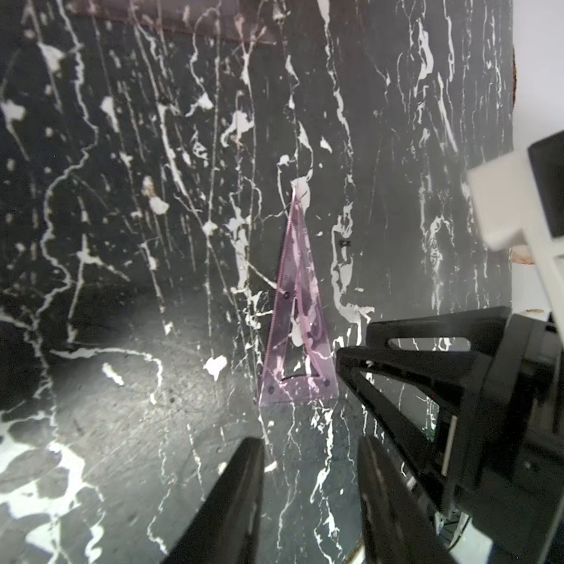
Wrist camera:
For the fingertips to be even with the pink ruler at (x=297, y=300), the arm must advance 10 cm.
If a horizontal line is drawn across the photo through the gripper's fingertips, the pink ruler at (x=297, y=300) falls above it.
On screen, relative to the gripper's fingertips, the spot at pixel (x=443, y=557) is lower.
